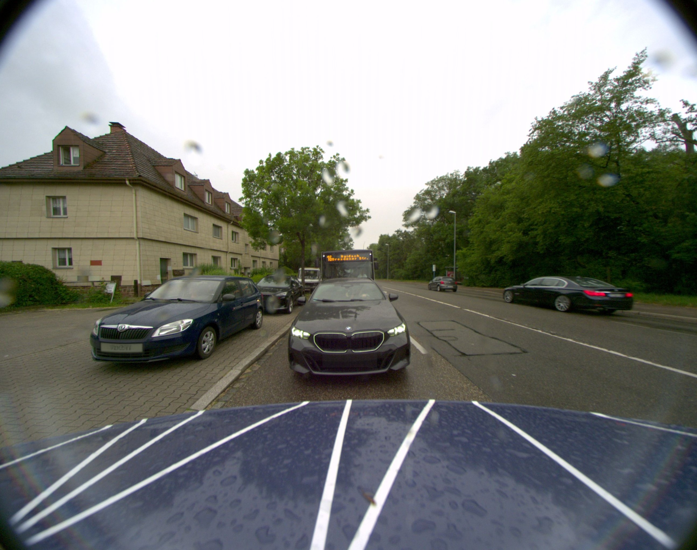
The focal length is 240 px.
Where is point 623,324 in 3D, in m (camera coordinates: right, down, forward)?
(8.89, 1.52, 7.94)

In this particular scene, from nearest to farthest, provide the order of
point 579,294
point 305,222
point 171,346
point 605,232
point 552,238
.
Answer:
point 171,346 < point 579,294 < point 305,222 < point 605,232 < point 552,238

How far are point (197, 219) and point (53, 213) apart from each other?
676 centimetres

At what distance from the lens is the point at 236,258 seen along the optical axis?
24647mm

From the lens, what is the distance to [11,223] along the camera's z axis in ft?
41.0

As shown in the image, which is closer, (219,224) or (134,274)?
(134,274)

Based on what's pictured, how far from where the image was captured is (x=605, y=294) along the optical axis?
830cm

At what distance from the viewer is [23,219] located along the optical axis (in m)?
12.5

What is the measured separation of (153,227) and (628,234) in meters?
27.6

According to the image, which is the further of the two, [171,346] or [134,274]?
[134,274]

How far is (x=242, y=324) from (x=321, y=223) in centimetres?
831

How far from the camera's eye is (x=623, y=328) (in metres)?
7.38

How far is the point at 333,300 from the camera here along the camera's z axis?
19.8 ft

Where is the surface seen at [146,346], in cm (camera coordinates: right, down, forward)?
(-291, 98, 350)

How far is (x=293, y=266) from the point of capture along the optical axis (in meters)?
37.8

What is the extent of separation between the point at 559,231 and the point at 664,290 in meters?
6.98

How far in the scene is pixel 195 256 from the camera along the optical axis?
18.0 m

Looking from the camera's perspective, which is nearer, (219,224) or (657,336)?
(657,336)

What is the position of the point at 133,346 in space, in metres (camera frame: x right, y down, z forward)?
(-3.07, 0.97, 3.47)

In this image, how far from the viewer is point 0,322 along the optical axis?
846cm

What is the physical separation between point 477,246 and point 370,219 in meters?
24.9

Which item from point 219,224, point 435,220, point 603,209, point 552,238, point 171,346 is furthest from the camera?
point 435,220

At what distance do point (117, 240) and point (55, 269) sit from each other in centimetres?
367
